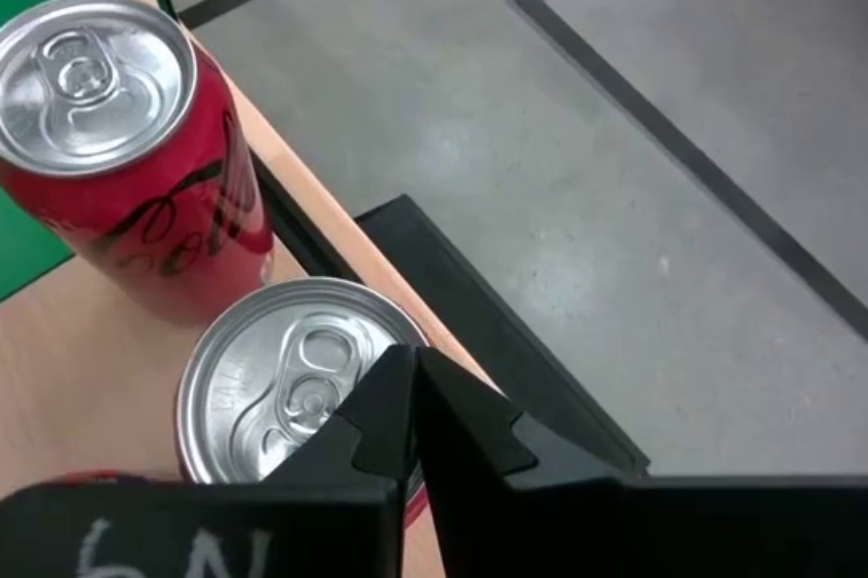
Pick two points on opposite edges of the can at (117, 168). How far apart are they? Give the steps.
True span ≈ 5.8 cm
Edge pixels: (53, 230), (219, 71)
Span in pixels = √((219 − 53)² + (230 − 71)²) = 230 px
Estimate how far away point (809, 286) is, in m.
1.219
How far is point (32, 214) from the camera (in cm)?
13.0
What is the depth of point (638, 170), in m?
1.291
